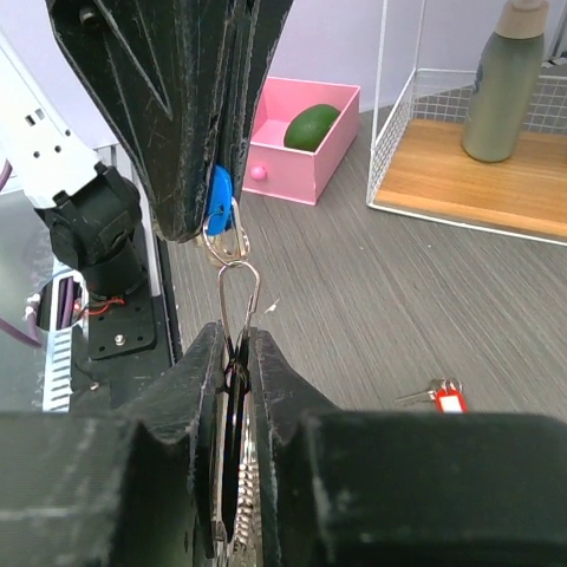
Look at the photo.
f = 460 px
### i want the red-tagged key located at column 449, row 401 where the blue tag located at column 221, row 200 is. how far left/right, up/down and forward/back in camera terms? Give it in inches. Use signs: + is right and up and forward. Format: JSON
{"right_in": -7.0, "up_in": 4.8, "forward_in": -9.8}

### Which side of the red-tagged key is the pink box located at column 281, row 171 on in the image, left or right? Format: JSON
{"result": "left"}

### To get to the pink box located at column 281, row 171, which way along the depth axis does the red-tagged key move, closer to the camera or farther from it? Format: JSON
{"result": "farther"}

